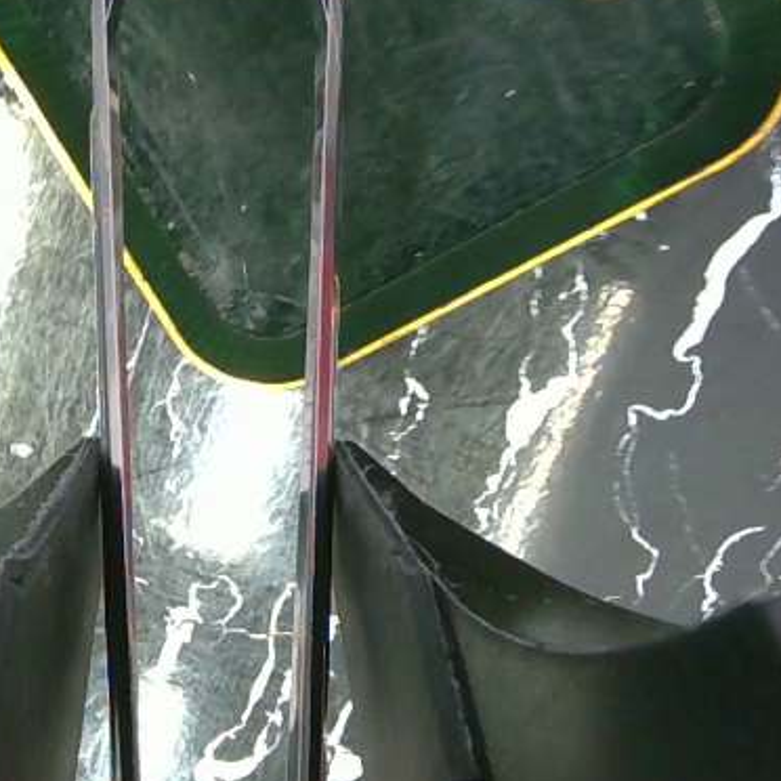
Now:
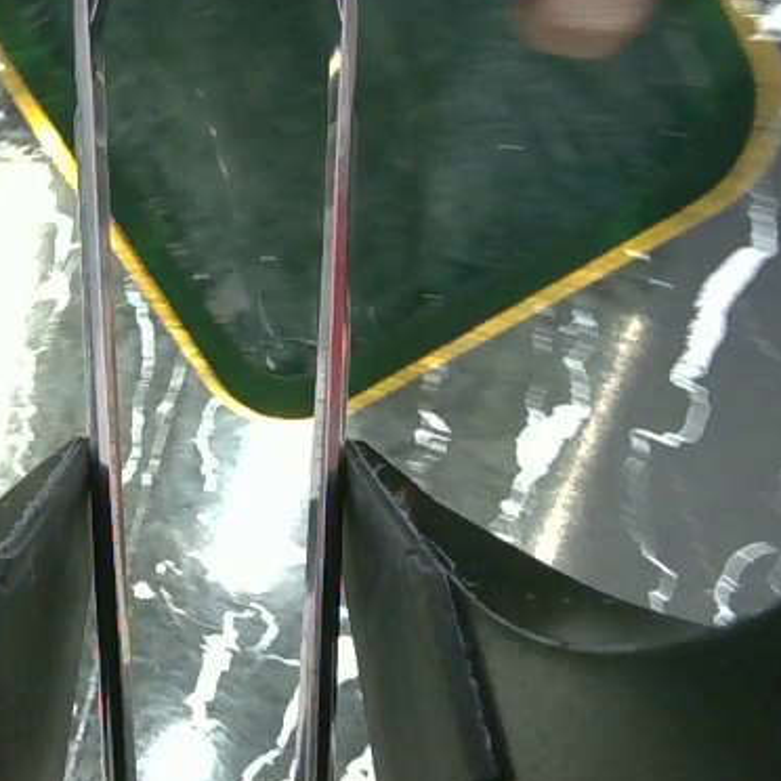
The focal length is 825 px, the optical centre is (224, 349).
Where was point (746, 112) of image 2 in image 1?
[774, 62]
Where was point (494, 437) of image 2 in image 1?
[480, 407]
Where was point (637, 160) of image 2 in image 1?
[646, 112]
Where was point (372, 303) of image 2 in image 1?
[357, 259]
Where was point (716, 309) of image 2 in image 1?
[721, 278]
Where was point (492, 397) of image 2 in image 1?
[479, 365]
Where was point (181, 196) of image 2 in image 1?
[151, 136]
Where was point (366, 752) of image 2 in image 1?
[332, 730]
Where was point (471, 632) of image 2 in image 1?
on the gripper
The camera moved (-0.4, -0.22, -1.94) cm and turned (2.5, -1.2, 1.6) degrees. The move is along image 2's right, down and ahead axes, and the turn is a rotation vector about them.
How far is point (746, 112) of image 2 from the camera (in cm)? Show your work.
In image 1: (774, 62)
Lens distortion: too large to triangulate
Depth ≈ 22.9 cm
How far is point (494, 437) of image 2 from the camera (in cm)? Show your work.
In image 1: (480, 407)
Lens distortion: small
With the camera's turn undone = (480, 407) rotated by (-2.5, 1.2, -1.6) degrees = (502, 436)
Disparity in x = 502 - 494 = 8 px, too small to triangulate
Depth ≈ 28.1 cm
